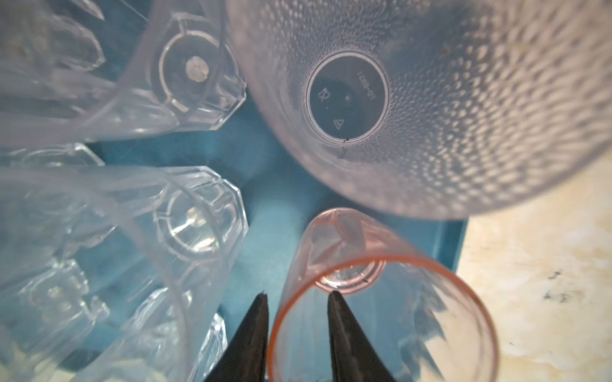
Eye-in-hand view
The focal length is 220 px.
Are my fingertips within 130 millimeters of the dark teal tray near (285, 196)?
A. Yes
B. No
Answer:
A. Yes
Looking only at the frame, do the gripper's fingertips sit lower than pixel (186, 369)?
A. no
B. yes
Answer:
A. no
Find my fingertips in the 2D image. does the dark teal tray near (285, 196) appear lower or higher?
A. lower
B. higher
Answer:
B. higher
